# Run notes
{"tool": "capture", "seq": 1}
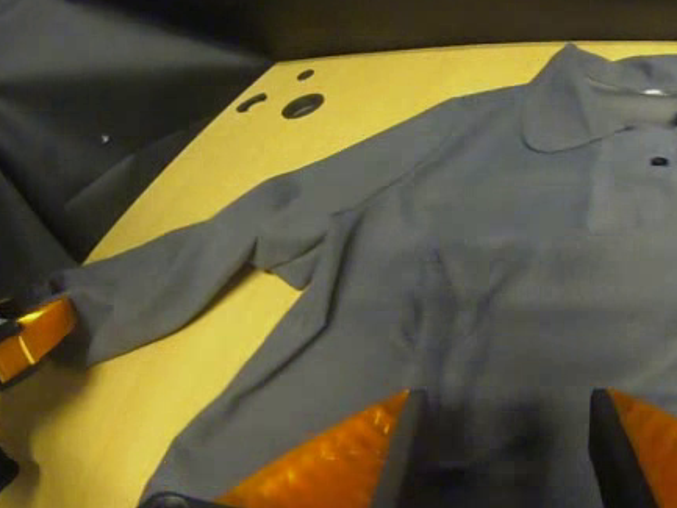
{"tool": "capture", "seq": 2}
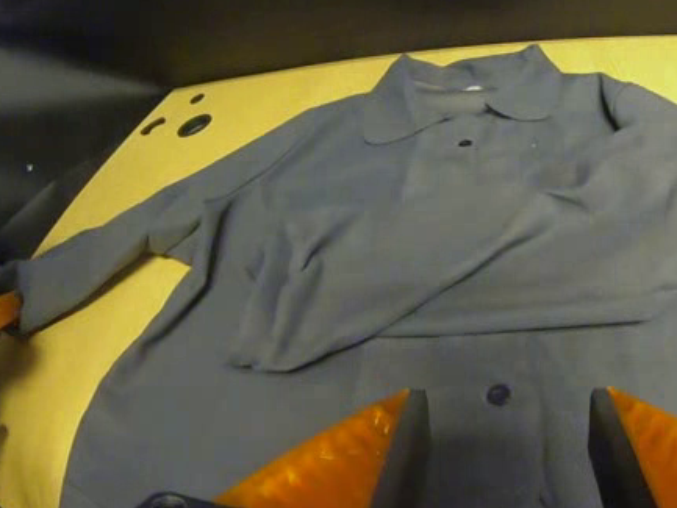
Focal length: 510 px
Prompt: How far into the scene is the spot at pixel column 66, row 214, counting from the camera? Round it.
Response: 67 centimetres

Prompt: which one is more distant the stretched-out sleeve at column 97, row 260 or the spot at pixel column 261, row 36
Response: the spot at pixel column 261, row 36

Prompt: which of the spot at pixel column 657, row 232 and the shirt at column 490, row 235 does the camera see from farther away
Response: the shirt at column 490, row 235

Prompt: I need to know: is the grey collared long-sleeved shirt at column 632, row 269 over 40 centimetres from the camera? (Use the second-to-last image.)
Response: no

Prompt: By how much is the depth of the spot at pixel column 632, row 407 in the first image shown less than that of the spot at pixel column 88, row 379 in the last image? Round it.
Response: 30 centimetres

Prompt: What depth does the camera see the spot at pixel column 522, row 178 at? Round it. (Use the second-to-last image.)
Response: 37 centimetres

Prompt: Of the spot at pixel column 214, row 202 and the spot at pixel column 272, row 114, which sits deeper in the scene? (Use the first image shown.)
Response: the spot at pixel column 272, row 114

